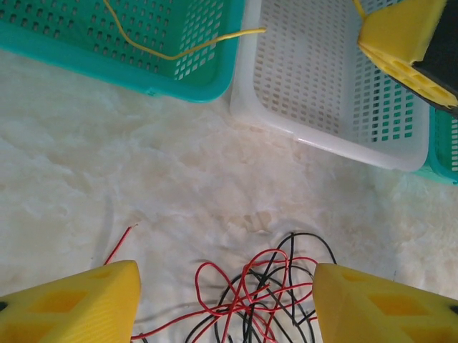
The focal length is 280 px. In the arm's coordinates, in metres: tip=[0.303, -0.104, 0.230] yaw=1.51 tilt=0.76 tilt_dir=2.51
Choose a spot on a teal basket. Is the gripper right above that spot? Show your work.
Teal basket: at (72, 35)
Where the gripper would land: (127, 237)
Gap right in the image: about -0.066 m
Gap up in the image: about 0.199 m
Image right, in the arm's axes = (cos(yaw), sin(yaw)) = (cos(1.51), sin(1.51)) = (0.061, 0.998)
Image up, in the arm's axes = (-sin(yaw), cos(yaw)) = (-0.998, 0.061)
Move = gap right * image right + gap up * image up = -0.066 * (0.061, 0.998) + 0.199 * (-0.998, 0.061) = (-0.203, -0.054) m
Target = tip + move = (0.303, -0.104) + (-0.203, -0.054) = (0.100, -0.158) m
Distance to move = sqrt((-0.203)^2 + (-0.054)^2) = 0.210 m
Lined up (within 0.02 m)? 0.210 >= 0.02, so no
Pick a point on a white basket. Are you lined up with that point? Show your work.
White basket: at (305, 82)
Where the gripper would land: (127, 237)
Gap right in the image: about 0.227 m
Gap up in the image: about 0.213 m
Image right, in the arm's axes = (cos(yaw), sin(yaw)) = (cos(1.51), sin(1.51)) = (0.061, 0.998)
Image up, in the arm's axes = (-sin(yaw), cos(yaw)) = (-0.998, 0.061)
Move = gap right * image right + gap up * image up = 0.227 * (0.061, 0.998) + 0.213 * (-0.998, 0.061) = (-0.199, 0.240) m
Target = tip + move = (0.303, -0.104) + (-0.199, 0.240) = (0.104, 0.136) m
Distance to move = sqrt((-0.199)^2 + 0.240^2) = 0.312 m
Lined up (within 0.02 m)? 0.312 >= 0.02, so no
